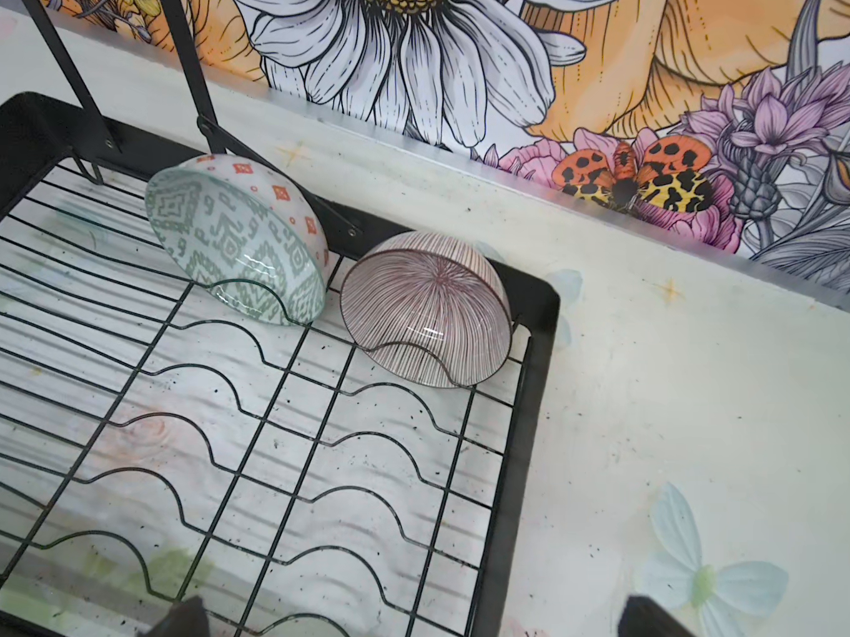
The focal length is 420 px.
- After a vertical flip of this frame, where would the dish rack at 100,449 appear: left or right?
A. left B. right
- A
- If you faced the camera, which of your ears, right or left, would be farther from the grey-green patterned bowl at 230,236?
A. left B. right
- A
